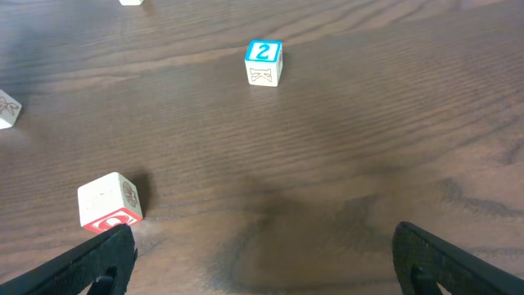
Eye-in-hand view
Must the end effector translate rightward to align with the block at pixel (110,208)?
No.

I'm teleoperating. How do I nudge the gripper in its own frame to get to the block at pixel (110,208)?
Left by 101 millimeters, down by 41 millimeters, forward by 72 millimeters.

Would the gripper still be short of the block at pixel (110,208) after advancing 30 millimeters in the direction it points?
Yes.

